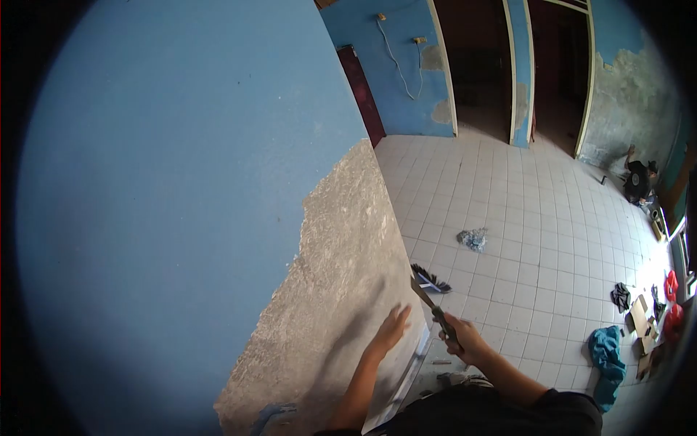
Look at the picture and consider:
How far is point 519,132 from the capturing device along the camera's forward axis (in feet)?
7.650

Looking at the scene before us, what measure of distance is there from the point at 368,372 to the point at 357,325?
0.125m

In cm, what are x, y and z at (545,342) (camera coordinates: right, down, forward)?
(144.2, 94.5, 109.4)

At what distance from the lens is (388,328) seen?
0.380 meters

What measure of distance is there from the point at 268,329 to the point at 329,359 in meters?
0.203

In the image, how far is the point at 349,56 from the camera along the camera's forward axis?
7.538ft

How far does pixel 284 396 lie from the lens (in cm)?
27.7

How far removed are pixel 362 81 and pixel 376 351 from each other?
312.2 centimetres

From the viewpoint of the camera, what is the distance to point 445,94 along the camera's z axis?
99.93 inches

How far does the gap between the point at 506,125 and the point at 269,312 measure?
3411 millimetres

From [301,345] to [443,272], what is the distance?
1.756 meters

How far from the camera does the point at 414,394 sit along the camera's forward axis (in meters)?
1.013

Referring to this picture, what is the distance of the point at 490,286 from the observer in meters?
1.587

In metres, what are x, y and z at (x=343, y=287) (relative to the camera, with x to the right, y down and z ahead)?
(-0.028, 0.115, 0.373)

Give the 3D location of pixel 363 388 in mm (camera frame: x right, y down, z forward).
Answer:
(7, 308, 329)

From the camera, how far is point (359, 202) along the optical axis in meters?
0.362

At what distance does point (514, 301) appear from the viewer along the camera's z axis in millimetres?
1420
